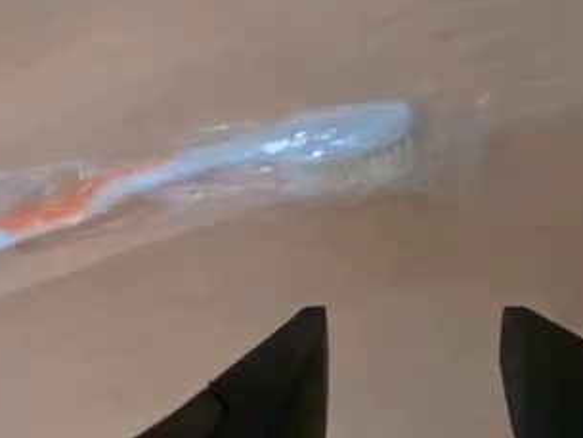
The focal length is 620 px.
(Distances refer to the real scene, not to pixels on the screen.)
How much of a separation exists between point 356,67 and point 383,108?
0.035 feet

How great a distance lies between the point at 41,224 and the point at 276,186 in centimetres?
6.7

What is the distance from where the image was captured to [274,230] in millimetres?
151

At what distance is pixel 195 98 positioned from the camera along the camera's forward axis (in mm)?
151

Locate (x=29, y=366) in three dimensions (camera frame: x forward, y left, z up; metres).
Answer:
(0.183, 0.073, -0.041)

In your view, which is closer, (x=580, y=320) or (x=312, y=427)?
(x=312, y=427)

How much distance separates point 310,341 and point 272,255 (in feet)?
0.212

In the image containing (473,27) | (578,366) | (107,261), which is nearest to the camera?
(578,366)

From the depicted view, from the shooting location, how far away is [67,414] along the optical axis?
18.2 cm

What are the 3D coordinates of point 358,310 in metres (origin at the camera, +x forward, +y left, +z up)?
(0.148, -0.016, -0.022)

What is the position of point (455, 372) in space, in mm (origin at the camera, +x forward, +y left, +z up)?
(143, -39, -36)

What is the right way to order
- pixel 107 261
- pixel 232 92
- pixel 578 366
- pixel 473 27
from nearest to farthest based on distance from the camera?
1. pixel 578 366
2. pixel 473 27
3. pixel 232 92
4. pixel 107 261

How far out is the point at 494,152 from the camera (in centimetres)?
13.1

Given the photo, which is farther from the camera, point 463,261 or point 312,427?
point 463,261

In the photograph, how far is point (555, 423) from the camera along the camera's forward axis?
0.080 meters

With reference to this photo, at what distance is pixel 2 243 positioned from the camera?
0.582ft

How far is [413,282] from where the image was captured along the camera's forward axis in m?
0.143

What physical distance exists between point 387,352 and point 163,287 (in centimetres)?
6.0

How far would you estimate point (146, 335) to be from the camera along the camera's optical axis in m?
0.169

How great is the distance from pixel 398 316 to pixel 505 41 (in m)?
0.066

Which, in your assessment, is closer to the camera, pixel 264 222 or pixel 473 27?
pixel 473 27

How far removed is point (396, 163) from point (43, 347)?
11.2 cm

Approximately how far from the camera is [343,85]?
13.9 centimetres
